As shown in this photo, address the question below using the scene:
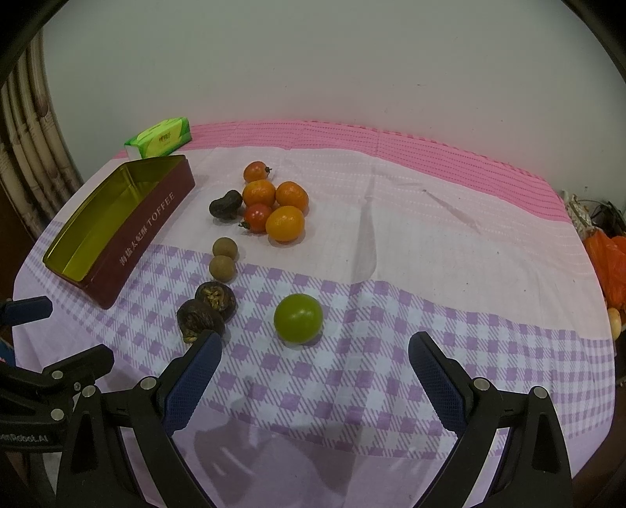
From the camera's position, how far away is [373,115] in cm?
42.3

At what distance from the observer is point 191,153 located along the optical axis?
1.326 ft

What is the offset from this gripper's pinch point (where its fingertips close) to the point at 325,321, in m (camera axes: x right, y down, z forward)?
(0.009, 0.010, 0.068)

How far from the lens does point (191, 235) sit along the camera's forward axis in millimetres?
259

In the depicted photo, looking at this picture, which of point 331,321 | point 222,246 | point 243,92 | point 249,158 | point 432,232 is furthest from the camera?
point 243,92

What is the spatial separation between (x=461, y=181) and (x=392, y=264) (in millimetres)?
254

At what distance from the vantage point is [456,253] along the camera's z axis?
0.238m

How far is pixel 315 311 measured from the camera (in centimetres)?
17.0

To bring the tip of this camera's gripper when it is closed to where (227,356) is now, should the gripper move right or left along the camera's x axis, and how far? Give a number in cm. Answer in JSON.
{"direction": "left", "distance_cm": 7.0}

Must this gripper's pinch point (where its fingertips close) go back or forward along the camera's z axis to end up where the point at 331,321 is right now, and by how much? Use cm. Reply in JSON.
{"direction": "forward", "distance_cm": 6.7}

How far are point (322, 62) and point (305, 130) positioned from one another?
15.6 centimetres

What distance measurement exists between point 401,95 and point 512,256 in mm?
363

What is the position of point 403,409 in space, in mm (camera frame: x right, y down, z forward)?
(67, 107, 146)

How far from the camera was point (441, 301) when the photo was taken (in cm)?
20.4

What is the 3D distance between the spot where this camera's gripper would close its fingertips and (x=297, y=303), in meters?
0.045

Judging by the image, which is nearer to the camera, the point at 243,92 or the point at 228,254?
the point at 228,254

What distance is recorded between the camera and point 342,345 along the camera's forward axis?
18.3 centimetres

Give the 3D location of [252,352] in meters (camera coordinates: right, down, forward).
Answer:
(-0.048, 0.070, 0.180)

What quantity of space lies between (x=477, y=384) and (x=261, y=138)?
19.15 inches

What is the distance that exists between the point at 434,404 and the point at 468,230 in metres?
0.258

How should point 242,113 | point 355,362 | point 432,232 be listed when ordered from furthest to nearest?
point 242,113 → point 432,232 → point 355,362

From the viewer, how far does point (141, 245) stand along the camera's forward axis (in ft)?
0.784

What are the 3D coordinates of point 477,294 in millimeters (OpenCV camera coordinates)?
(169, 31, 207)

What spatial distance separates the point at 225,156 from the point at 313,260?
28.2 cm

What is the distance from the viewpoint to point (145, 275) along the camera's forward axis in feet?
0.736

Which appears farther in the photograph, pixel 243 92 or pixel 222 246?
pixel 243 92
